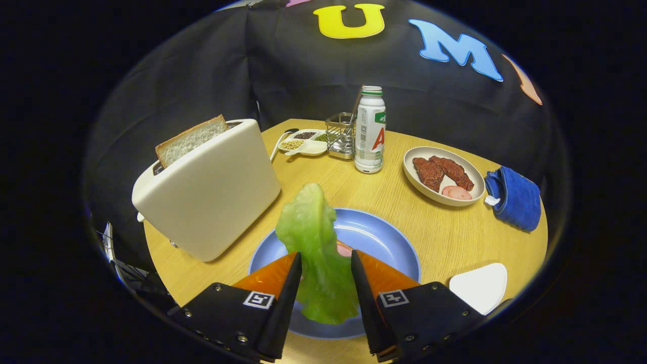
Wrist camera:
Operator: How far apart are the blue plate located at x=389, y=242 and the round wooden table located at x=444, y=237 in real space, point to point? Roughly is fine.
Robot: They're about 107 millimetres apart.
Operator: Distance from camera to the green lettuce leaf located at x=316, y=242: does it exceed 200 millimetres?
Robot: No
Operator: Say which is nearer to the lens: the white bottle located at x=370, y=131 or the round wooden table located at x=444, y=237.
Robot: The round wooden table is closer to the camera.
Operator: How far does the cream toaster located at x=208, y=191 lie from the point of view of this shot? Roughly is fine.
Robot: Maybe 157 millimetres.
